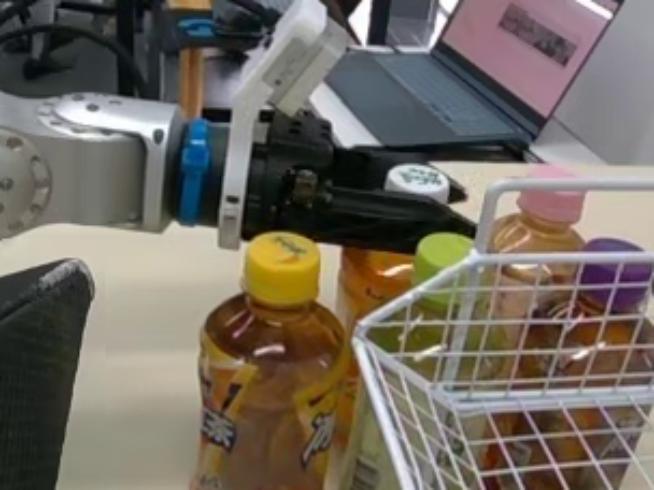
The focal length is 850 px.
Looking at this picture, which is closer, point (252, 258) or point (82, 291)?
point (82, 291)

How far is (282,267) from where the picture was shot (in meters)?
0.322

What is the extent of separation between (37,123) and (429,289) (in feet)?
0.628

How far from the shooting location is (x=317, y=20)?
1.090ft

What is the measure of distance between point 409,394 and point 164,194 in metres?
0.168

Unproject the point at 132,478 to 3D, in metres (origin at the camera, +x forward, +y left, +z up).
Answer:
(0.423, 0.097, -0.116)

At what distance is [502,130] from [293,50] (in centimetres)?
83.0

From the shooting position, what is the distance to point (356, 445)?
0.386 meters

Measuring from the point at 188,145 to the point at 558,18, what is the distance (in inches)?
35.04

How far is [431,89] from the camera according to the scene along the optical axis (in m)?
1.207

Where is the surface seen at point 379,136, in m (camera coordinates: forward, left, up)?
(1.065, -0.066, 0.138)

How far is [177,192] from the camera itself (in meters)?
0.371

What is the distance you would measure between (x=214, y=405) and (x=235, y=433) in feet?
0.047

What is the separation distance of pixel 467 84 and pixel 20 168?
38.62 inches

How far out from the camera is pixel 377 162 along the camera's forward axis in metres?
0.398

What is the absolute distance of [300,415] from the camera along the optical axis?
34.6cm

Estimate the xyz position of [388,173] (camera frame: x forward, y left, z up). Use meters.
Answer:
(0.394, -0.028, 0.034)

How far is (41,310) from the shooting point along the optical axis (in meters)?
0.084

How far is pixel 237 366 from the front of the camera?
333 mm
